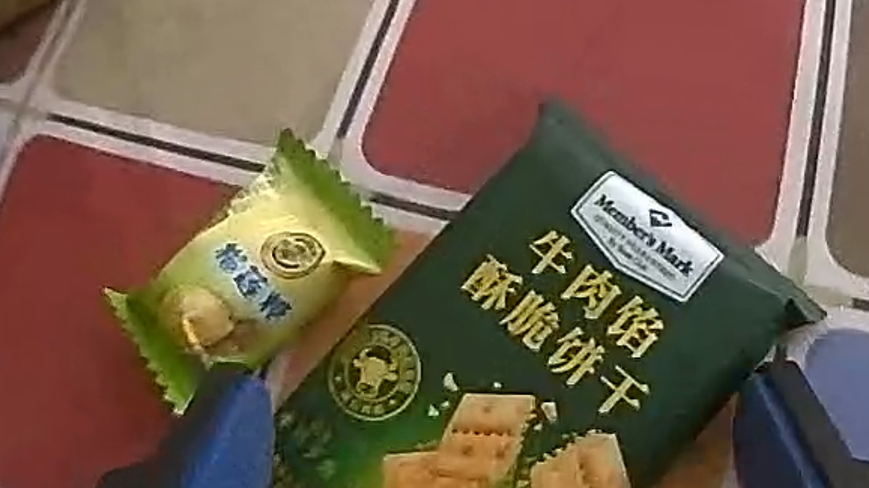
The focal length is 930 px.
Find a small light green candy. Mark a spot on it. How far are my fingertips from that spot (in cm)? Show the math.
Where the fingertips would meet: at (509, 385), depth ≈ 12.9 cm
Small light green candy: at (251, 290), depth ≈ 13.0 cm
Ahead = object depth − fingertip depth = 13.0 − 12.9 = 0.1 cm
Right of the fingertips ≈ -3.8 cm
Down from the fingertips ≈ -1.3 cm
Total distance = √(ahead² + right² + down²) = √(0.1² + (-3.8)² + (-1.3)²) = 4.0 cm
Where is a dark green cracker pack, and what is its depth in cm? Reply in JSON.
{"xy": [567, 298], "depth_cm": 12.2}
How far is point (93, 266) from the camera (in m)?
0.155
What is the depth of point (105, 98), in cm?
17.2
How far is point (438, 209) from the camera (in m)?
0.146
